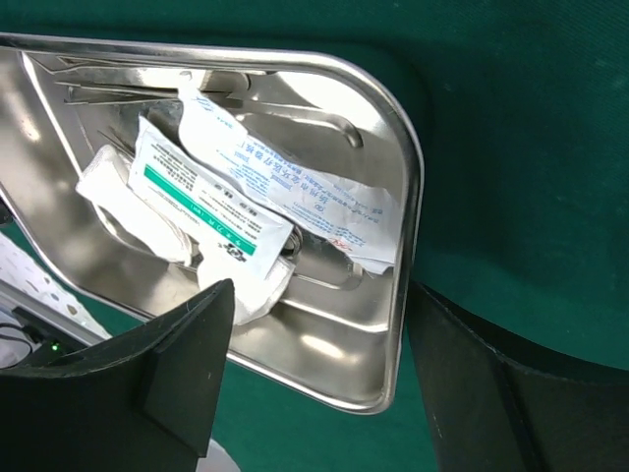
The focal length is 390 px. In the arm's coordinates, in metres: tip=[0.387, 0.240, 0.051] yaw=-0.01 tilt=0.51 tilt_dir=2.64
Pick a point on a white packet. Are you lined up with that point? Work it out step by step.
White packet: at (357, 215)
Spot straight below the gripper: (357, 234)
Error right in the image ≈ 0.006 m
Error up in the image ≈ 0.021 m
Image right, in the arm's axes = (cos(yaw), sin(yaw)) = (cos(-0.01), sin(-0.01)) = (1.000, -0.010)
Image up, in the arm's axes = (-sin(yaw), cos(yaw)) = (0.010, 1.000)
Move = error right × image right + error up × image up = 0.006 × (1.000, -0.010) + 0.021 × (0.010, 1.000) = (0.006, 0.021) m
Goal = tip + move = (0.387, 0.240) + (0.006, 0.021) = (0.393, 0.261) m
Distance to move = √(0.006² + 0.021²) = 0.022 m
Lined up (within 0.02 m)? 0.022 ≥ 0.02, so no
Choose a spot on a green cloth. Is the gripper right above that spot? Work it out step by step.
Green cloth: at (512, 88)
Spot straight below the gripper: (357, 234)
Error right in the image ≈ 0.048 m
Error up in the image ≈ 0.071 m
Image right, in the arm's axes = (cos(yaw), sin(yaw)) = (cos(-0.01), sin(-0.01)) = (1.000, -0.010)
Image up, in the arm's axes = (-sin(yaw), cos(yaw)) = (0.010, 1.000)
Move = error right × image right + error up × image up = 0.048 × (1.000, -0.010) + 0.071 × (0.010, 1.000) = (0.049, 0.071) m
Goal = tip + move = (0.387, 0.240) + (0.049, 0.071) = (0.436, 0.311) m
Distance to move = √(0.049² + 0.071²) = 0.086 m
Lined up (within 0.02 m)? 0.086 ≥ 0.02, so no
